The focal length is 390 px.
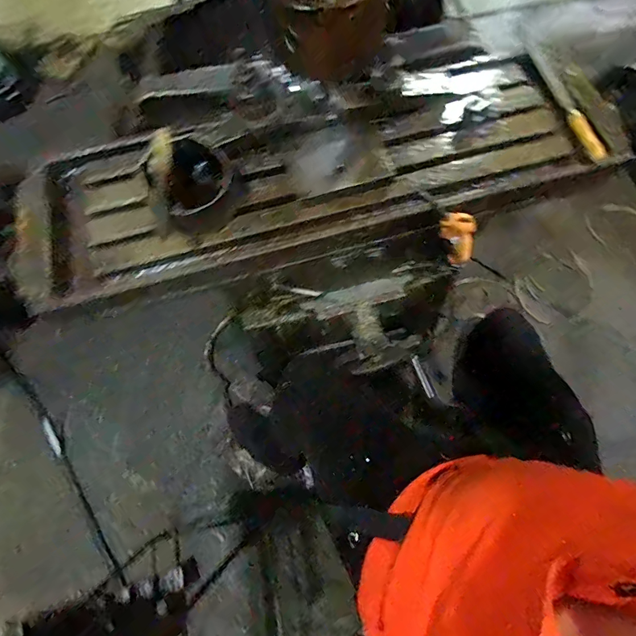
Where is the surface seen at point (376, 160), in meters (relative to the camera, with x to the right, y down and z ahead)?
(0.080, -0.215, 0.531)

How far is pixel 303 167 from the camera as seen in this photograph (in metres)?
0.53

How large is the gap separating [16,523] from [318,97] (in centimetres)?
77.7

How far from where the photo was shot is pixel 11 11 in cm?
119.4

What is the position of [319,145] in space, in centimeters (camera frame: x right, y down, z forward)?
(0.3, -23.0, 52.2)

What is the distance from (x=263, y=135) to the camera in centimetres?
50.8

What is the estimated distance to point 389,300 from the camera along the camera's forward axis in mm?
649

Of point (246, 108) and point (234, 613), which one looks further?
point (234, 613)

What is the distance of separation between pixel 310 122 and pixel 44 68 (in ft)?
3.56

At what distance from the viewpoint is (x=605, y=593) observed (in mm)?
188

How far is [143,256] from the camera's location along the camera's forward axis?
1.678 ft

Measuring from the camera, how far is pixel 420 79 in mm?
524

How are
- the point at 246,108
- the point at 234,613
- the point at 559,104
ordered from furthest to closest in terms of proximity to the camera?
the point at 234,613 > the point at 559,104 > the point at 246,108

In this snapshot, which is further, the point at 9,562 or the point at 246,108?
the point at 9,562

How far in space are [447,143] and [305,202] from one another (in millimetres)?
214

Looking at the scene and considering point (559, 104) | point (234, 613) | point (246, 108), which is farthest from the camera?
point (234, 613)

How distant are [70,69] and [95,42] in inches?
4.34

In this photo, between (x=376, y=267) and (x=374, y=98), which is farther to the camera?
(x=376, y=267)

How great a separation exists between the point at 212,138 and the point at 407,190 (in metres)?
0.26

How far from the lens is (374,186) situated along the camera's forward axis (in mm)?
524

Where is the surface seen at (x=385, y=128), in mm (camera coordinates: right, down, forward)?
(94, -260, 534)

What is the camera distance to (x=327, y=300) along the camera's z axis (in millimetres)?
646

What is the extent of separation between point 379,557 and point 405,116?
0.57 meters
